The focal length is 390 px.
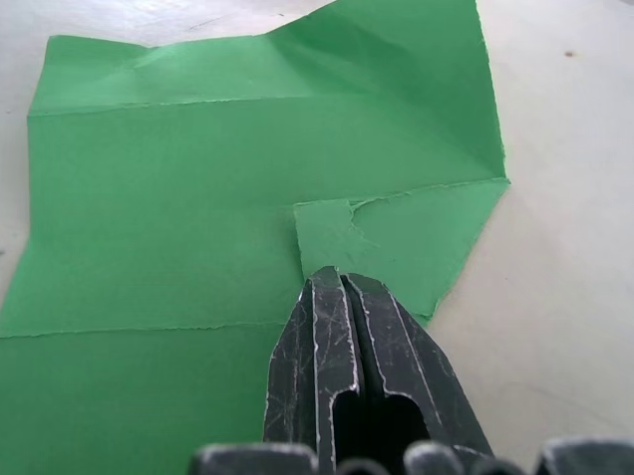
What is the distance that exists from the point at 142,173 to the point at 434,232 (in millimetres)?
97

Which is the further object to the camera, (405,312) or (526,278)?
(526,278)

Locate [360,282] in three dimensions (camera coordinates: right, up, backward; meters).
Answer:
(0.009, -0.009, -0.081)

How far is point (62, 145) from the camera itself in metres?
0.131

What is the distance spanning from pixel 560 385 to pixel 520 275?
0.109 feet

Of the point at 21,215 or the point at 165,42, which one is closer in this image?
the point at 21,215

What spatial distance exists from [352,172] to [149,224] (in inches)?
2.65

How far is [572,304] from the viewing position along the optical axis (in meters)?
0.117

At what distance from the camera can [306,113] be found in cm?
14.8

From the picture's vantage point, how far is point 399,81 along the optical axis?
0.488ft

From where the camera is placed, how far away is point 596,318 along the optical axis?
11.5cm

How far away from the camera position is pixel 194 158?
13.4 cm

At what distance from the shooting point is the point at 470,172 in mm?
136

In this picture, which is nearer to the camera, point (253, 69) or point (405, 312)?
point (405, 312)

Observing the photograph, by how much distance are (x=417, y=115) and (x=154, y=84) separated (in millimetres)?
102

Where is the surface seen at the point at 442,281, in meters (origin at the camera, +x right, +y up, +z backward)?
(0.036, -0.013, -0.114)

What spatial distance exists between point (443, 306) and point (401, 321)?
4.6cm

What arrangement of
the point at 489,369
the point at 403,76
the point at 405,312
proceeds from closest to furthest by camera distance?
the point at 405,312 < the point at 489,369 < the point at 403,76

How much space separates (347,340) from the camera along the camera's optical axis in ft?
0.215

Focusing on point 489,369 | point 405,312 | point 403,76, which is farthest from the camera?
point 403,76

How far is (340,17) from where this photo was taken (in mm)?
154

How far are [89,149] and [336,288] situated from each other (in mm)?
106

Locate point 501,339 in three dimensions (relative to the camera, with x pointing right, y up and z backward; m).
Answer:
(0.052, -0.029, -0.109)
